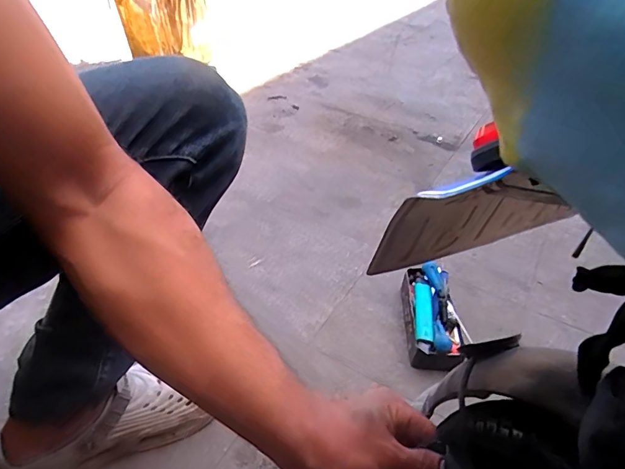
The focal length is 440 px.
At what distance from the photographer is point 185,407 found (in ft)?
1.957

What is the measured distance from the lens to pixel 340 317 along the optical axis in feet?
2.624

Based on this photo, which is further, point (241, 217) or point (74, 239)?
point (241, 217)

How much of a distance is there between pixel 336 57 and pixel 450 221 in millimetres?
1821

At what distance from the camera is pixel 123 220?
0.328 metres

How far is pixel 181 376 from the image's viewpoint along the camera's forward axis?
0.336 meters

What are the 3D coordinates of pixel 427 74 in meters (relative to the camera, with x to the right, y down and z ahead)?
(0.462, -0.644, 1.744)

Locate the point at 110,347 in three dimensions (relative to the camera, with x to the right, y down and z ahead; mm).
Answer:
(-237, 132, 517)

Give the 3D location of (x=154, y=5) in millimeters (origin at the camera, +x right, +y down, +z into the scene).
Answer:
(-523, -761, 1458)

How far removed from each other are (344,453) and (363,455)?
0.049 ft

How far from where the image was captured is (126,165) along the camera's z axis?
0.338m

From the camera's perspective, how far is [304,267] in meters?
0.891

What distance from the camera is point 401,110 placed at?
1.585m

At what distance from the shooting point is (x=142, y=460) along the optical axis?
58.7 cm

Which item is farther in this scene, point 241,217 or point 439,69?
point 439,69

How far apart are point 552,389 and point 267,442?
0.699ft

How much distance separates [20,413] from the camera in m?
0.506

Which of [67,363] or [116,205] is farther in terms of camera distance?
[67,363]

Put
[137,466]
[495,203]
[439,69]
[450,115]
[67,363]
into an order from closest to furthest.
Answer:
[495,203]
[67,363]
[137,466]
[450,115]
[439,69]

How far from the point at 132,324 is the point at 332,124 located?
1.199m

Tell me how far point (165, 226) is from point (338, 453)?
8.51 inches

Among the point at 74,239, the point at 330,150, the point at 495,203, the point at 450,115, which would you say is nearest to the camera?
the point at 495,203

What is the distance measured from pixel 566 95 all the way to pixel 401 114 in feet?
5.121
